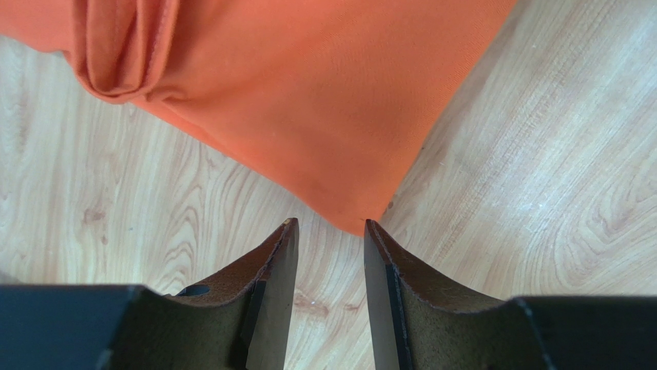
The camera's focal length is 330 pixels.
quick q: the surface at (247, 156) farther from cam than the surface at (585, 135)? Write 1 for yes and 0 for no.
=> 1
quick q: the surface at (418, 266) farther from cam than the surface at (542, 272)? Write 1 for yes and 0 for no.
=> 0
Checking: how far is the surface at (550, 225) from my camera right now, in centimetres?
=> Looks like 16 cm.
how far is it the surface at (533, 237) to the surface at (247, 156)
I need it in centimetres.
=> About 16 cm.
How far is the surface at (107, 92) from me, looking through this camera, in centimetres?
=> Estimated at 16 cm.
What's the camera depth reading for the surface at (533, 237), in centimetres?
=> Looks like 17 cm.
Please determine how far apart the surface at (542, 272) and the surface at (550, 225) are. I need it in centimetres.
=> 3 cm
